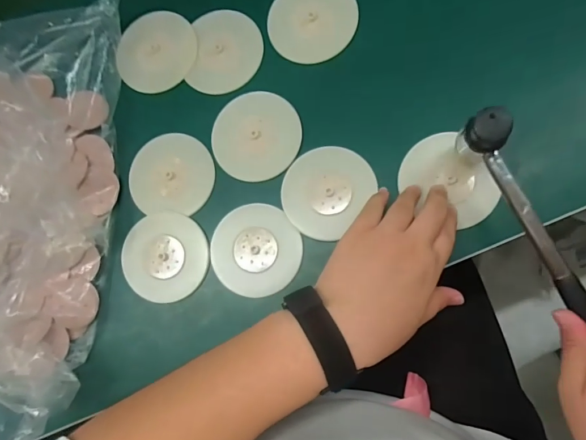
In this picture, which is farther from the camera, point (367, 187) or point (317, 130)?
point (317, 130)

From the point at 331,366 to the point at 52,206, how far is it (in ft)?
0.917

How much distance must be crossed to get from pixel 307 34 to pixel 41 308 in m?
0.367

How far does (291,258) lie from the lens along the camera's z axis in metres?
0.357

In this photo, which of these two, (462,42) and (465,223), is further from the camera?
(462,42)

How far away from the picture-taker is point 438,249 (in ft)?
0.952

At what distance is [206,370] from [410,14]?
0.401 m

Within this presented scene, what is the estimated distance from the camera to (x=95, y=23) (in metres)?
0.382

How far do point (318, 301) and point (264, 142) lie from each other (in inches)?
7.11

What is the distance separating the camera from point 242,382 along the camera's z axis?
0.256 m

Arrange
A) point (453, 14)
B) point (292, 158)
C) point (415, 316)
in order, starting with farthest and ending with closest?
point (453, 14), point (292, 158), point (415, 316)

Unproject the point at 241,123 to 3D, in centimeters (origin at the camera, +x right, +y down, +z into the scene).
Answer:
(-4.9, -8.9, 38.5)

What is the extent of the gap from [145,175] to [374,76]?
10.30 inches

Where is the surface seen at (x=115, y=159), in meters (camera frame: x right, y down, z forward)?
(-0.175, -0.058, 0.398)

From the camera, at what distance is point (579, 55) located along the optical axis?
14.93 inches

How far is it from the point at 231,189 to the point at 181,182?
50 millimetres

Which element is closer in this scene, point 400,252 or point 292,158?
point 400,252

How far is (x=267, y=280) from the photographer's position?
356 mm

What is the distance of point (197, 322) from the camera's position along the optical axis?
363 mm

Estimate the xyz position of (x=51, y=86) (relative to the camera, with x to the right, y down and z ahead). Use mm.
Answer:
(-250, -135, 425)

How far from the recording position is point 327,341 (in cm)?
25.0

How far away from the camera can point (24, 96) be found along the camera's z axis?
14.72 inches

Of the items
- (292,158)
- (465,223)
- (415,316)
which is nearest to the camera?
(415,316)
